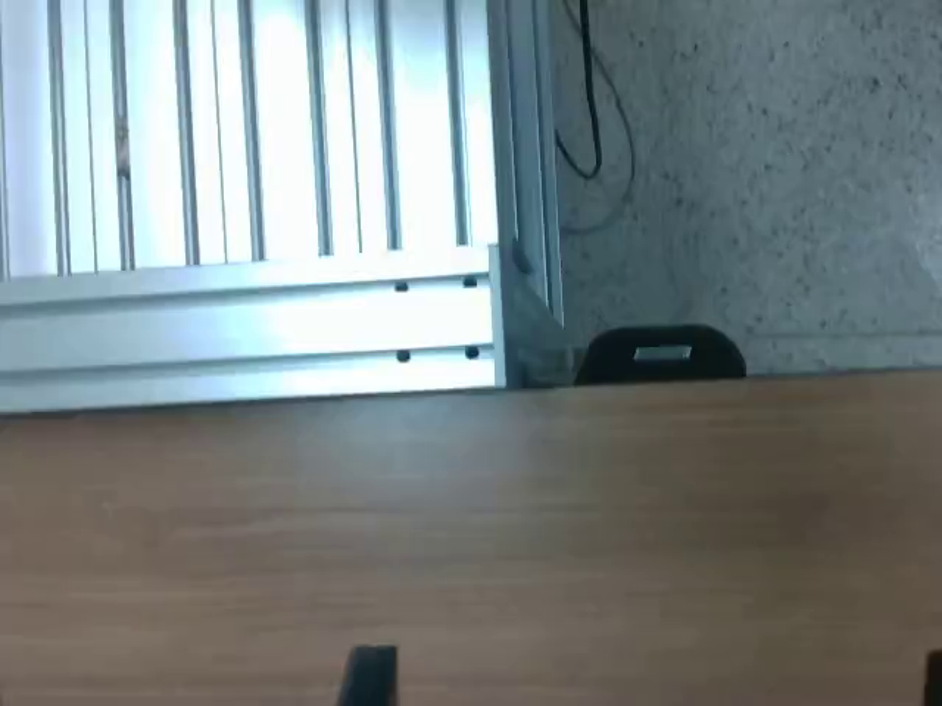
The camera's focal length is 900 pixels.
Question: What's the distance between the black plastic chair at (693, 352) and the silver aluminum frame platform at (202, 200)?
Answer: 17.3 inches

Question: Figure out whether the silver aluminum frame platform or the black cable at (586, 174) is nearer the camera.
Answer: the silver aluminum frame platform

